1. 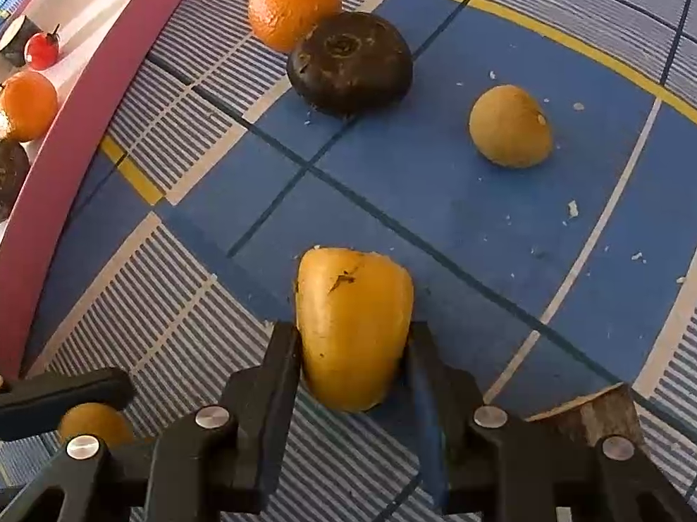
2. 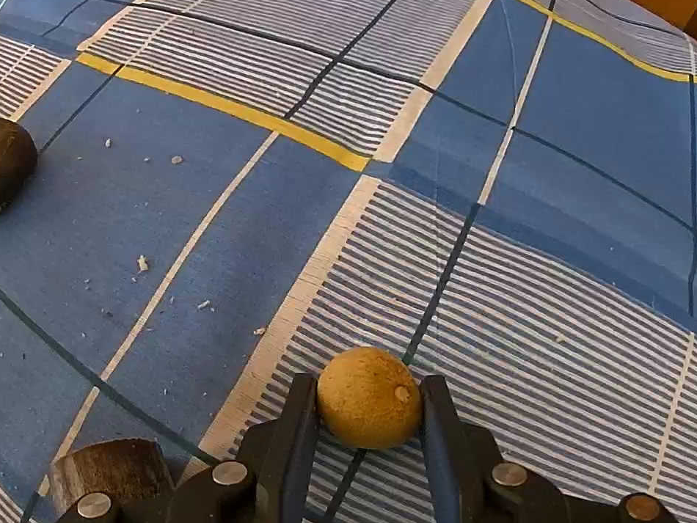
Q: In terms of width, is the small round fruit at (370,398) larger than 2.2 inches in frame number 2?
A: no
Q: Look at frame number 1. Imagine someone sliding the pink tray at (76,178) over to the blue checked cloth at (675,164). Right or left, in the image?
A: right
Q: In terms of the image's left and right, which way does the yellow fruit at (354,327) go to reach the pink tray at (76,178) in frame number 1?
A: left
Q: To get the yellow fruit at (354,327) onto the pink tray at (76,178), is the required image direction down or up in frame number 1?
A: up
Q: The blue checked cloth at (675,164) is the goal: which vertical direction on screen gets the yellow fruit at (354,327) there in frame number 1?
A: up
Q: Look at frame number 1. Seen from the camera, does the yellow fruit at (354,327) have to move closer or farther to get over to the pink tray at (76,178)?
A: farther
